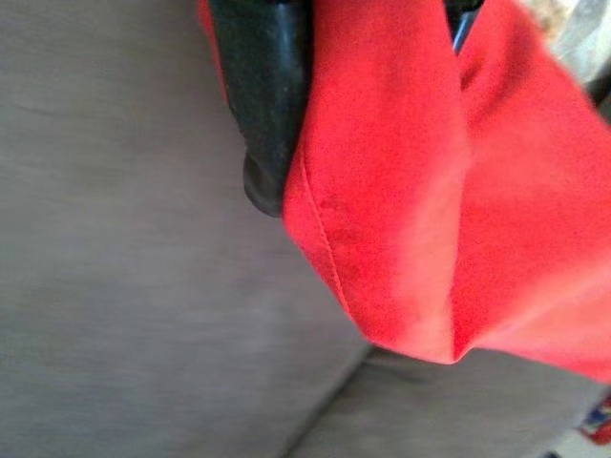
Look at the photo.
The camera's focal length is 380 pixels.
farther target (the point at <439, 423>, the point at <374, 314>) = The point at <439, 423>
farther target (the point at <138, 68>, the point at <199, 405>) = The point at <199, 405>
farther target (the point at <85, 411>, the point at <31, 265>) = The point at <85, 411>
the point at <161, 91> z distance from camera = 21 cm
spatial distance the point at <199, 405> to the point at <138, 68> = 27 cm
